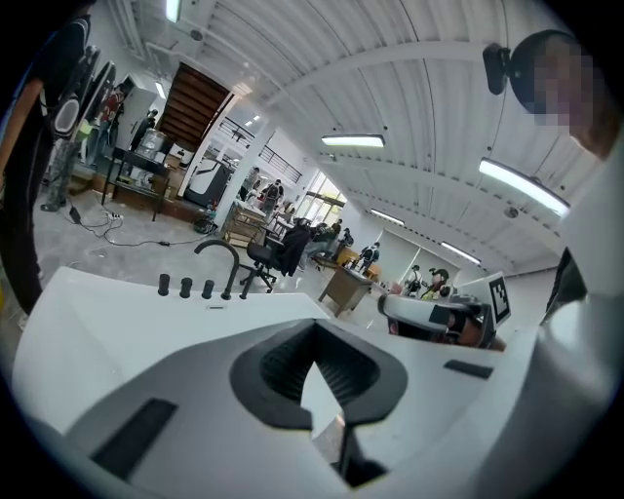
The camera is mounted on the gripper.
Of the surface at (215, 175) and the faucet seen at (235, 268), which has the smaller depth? The faucet seen at (235, 268)
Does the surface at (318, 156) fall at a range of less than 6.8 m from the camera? Yes
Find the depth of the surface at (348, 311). 2.64 m
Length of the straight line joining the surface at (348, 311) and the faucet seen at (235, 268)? 2.52 m
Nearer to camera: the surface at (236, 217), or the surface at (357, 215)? The surface at (236, 217)
